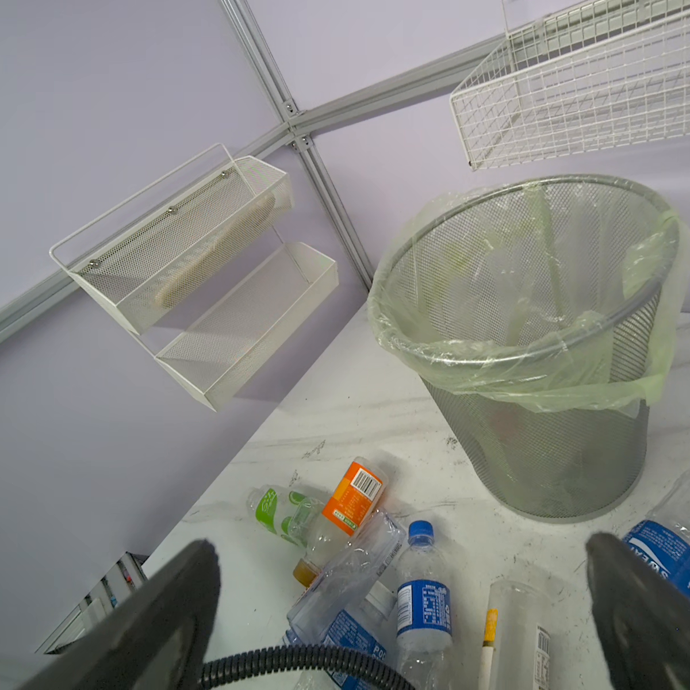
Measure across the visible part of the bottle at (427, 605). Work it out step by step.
Real size ≈ 5.4 cm
Edges: (397, 605), (450, 605)
Size in the image = 450 - 397 = 53 px
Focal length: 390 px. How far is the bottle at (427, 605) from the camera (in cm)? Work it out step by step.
Depth = focal length * real size / size in the image = 390 * 5.4 / 53 = 39.7 cm
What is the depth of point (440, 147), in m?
0.657
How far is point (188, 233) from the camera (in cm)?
66.9
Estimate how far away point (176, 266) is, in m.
0.554
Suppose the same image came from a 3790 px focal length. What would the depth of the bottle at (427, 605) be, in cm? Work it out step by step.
Depth = focal length * real size / size in the image = 3790 * 5.4 / 53 = 386.2 cm
